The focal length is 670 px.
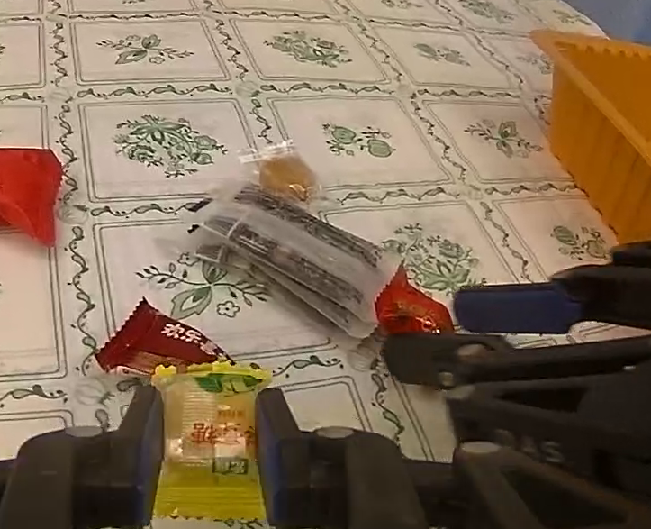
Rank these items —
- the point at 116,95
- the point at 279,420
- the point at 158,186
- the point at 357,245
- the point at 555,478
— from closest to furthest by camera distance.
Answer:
the point at 555,478 → the point at 279,420 → the point at 357,245 → the point at 158,186 → the point at 116,95

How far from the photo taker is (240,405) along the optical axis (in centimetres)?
13.9

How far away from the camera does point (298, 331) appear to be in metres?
0.256

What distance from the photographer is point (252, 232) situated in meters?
0.255

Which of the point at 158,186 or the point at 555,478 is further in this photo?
the point at 158,186

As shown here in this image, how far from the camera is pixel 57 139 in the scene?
0.295m

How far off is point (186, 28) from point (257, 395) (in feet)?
1.022

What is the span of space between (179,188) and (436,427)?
0.497 ft

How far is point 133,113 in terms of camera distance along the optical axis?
1.057 ft

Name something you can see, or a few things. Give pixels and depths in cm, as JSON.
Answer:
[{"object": "yellow candy", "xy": [210, 451], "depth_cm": 13.3}]

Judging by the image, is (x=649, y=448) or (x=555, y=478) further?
(x=649, y=448)

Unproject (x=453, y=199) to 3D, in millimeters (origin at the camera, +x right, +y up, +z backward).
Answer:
(65, 32, -337)

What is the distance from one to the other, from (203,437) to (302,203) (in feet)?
0.608

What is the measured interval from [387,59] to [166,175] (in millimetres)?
188

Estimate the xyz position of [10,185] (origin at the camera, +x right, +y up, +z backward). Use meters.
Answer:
(-0.121, 0.030, -0.238)

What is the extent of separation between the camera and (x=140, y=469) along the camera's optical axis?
0.096m

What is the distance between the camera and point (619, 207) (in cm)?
34.2

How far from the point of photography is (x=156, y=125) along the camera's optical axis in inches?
12.60
